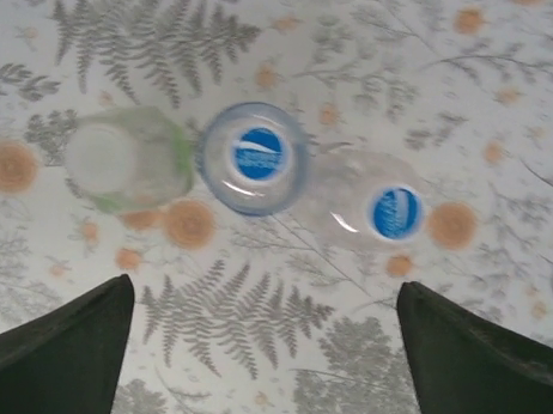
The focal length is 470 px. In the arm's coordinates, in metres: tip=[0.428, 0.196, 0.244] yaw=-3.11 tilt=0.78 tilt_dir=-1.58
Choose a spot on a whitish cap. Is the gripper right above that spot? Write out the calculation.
Whitish cap: at (107, 158)
Spot straight below the gripper: (258, 225)
Offset right in the picture ≈ -0.071 m
Offset up in the picture ≈ 0.044 m
Picture right, in the arm's axes = (cos(yaw), sin(yaw)) = (cos(-3.11), sin(-3.11)) = (-1.000, -0.032)
Picture up, in the arm's axes = (-sin(yaw), cos(yaw)) = (0.032, -1.000)
Move = offset right × picture right + offset up × picture up = -0.071 × (-1.000, -0.032) + 0.044 × (0.032, -1.000) = (0.072, -0.042) m
Goal = tip + move = (0.428, 0.196) + (0.072, -0.042) = (0.500, 0.154) m
Length of the move = √(0.072² + (-0.042)²) = 0.083 m
Lined up (within 0.02 m)? 0.083 ≥ 0.02, so no
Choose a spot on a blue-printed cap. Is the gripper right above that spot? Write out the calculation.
Blue-printed cap: at (396, 212)
Spot straight below the gripper: (258, 225)
Offset right in the picture ≈ 0.064 m
Offset up in the picture ≈ 0.020 m
Picture right, in the arm's axes = (cos(yaw), sin(yaw)) = (cos(-3.11), sin(-3.11)) = (-1.000, -0.032)
Picture up, in the arm's axes = (-sin(yaw), cos(yaw)) = (0.032, -1.000)
Move = offset right × picture right + offset up × picture up = 0.064 × (-1.000, -0.032) + 0.020 × (0.032, -1.000) = (-0.063, -0.022) m
Goal = tip + move = (0.428, 0.196) + (-0.063, -0.022) = (0.365, 0.174) m
Length of the move = √((-0.063)² + (-0.022)²) = 0.067 m
Lined up (within 0.02 m)? 0.067 ≥ 0.02, so no
